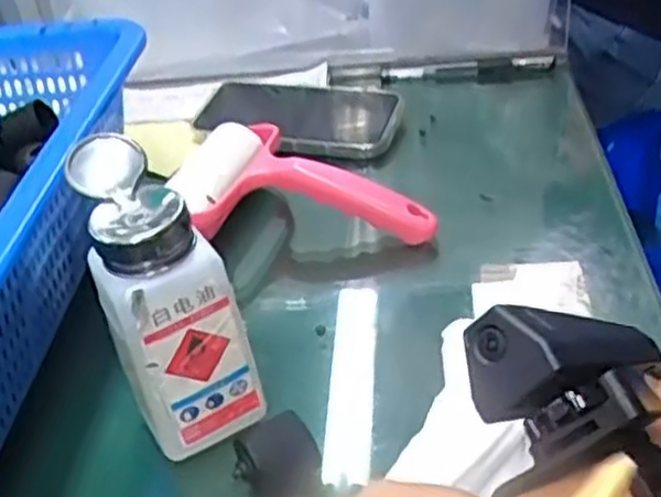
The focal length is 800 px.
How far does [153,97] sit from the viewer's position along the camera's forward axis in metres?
0.701

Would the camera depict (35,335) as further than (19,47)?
No

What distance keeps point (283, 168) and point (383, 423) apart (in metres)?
0.599

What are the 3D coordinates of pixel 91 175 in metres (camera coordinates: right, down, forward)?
(-0.101, -0.031, 0.340)

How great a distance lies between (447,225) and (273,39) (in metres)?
0.250

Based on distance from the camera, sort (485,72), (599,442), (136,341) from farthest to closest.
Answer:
(485,72) > (136,341) > (599,442)

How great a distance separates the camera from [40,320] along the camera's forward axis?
1.378ft

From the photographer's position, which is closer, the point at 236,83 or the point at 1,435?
the point at 1,435

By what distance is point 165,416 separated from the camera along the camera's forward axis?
36.4 cm

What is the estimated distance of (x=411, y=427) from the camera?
3.360ft

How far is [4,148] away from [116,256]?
26.4cm

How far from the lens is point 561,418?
23.8 cm

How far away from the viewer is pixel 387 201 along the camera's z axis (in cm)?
49.5

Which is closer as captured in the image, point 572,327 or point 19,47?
point 572,327

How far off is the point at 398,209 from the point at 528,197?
0.309m

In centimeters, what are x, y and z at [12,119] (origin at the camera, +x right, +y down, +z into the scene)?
(-21.3, -8.6, 53.9)

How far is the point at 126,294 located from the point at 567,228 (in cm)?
56.6

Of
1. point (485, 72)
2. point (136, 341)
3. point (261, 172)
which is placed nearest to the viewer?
point (136, 341)

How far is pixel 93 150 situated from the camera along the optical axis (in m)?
0.344

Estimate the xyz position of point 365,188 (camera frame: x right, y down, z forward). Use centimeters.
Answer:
(2.1, -3.7, 49.4)

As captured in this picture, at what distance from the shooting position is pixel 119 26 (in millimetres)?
524

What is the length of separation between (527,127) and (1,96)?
43.7cm

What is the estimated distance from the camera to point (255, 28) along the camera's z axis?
2.572 ft
